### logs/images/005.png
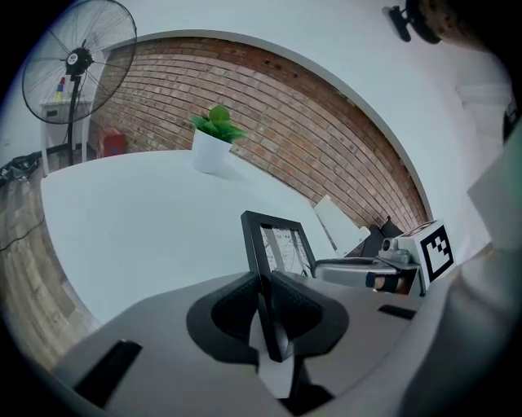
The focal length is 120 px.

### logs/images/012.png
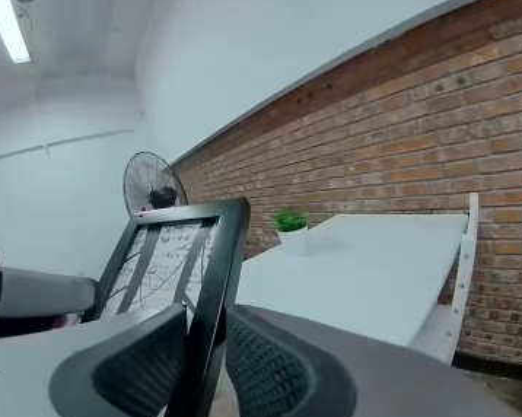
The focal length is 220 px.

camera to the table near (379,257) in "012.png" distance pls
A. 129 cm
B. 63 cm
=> B
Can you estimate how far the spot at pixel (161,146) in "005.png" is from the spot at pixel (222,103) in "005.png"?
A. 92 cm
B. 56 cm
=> B
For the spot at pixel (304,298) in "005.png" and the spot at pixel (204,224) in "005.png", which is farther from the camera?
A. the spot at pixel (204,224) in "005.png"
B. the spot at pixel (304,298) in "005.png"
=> A
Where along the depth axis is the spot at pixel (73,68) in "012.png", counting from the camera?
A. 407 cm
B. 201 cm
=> B
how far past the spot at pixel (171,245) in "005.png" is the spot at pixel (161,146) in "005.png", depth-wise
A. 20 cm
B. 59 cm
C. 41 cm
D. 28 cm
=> B
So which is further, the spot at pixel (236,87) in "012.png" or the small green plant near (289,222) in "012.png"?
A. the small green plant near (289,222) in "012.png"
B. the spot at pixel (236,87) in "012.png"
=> B
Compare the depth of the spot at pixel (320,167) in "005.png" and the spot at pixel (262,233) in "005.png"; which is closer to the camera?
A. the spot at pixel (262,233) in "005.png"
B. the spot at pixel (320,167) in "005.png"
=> A
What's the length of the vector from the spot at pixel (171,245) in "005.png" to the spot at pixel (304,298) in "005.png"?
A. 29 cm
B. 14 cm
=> B
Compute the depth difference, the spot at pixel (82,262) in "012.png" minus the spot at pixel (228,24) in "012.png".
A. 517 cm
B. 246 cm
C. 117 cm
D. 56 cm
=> C
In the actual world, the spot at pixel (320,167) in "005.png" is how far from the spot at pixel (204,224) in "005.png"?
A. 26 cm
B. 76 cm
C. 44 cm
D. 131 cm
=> B
